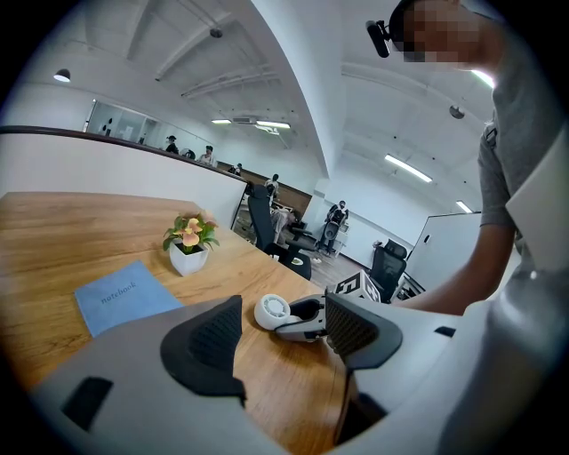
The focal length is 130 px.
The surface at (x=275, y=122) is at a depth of 11 feet.
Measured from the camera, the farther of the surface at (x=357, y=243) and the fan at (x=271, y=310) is the surface at (x=357, y=243).
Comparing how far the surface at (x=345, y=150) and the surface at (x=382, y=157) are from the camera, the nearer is the surface at (x=382, y=157).
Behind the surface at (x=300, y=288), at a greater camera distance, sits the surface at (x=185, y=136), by 13 feet.
